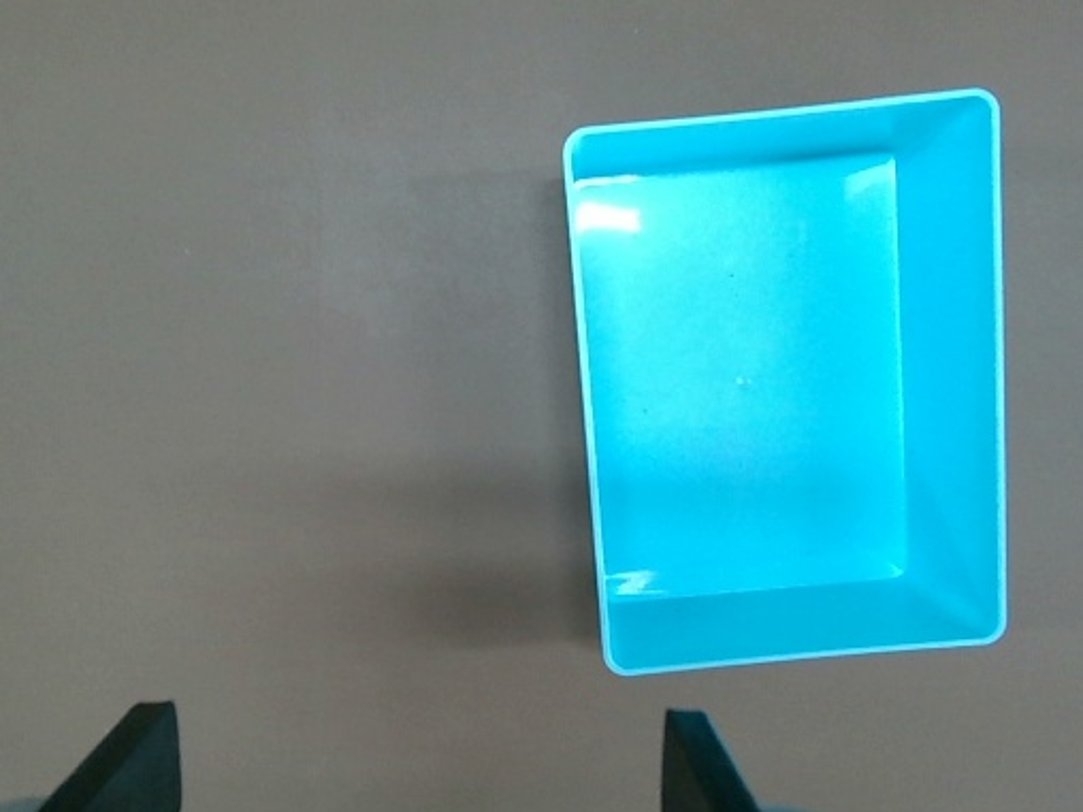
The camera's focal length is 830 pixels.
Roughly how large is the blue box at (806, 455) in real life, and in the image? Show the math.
Physical size ~ 32.2 cm
Opposite edges: (779, 112), (823, 656)
Size in pixels = sqrt((823 - 779)**2 + (656 - 112)**2) = 546 px
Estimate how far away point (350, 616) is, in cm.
59.3
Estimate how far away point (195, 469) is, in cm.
58.3
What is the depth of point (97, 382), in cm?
57.7
